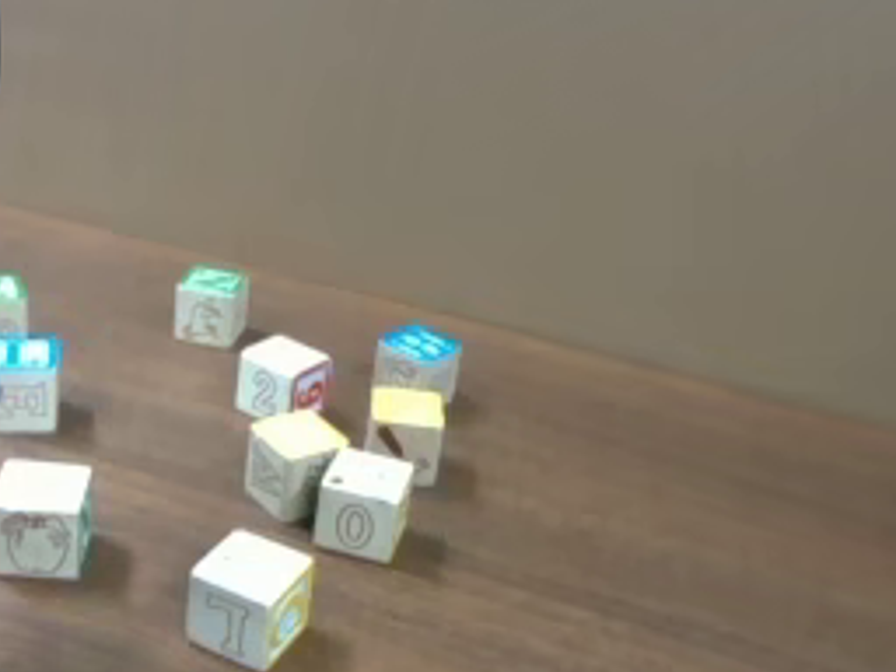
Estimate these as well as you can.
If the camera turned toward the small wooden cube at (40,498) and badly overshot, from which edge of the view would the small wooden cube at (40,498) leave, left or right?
right
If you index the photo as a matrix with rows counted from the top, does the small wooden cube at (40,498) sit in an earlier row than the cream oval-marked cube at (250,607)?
yes
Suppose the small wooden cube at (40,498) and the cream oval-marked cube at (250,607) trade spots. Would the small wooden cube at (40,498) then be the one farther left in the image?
no
